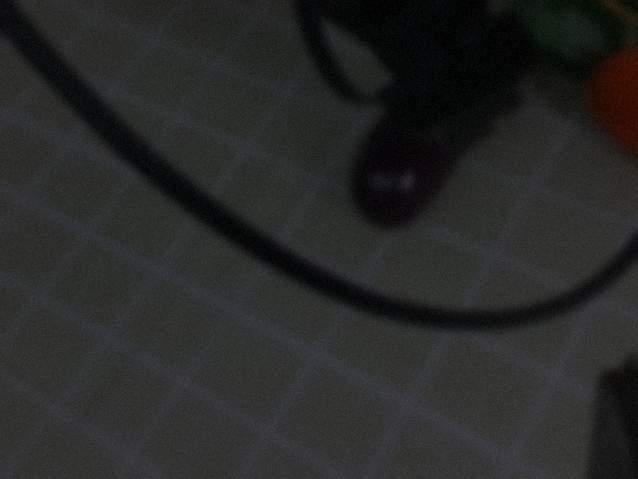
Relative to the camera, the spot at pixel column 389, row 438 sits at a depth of 39 cm.
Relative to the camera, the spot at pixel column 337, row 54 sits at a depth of 50 cm.
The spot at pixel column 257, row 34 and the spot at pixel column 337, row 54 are 5 cm apart.
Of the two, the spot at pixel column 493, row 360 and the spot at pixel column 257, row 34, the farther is the spot at pixel column 257, row 34.
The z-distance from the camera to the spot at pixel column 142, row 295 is 45 cm.
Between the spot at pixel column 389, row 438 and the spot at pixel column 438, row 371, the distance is 4 cm.
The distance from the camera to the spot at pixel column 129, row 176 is 49 cm.
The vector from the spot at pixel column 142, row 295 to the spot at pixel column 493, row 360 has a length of 17 cm.
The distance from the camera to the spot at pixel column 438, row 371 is 40 cm.
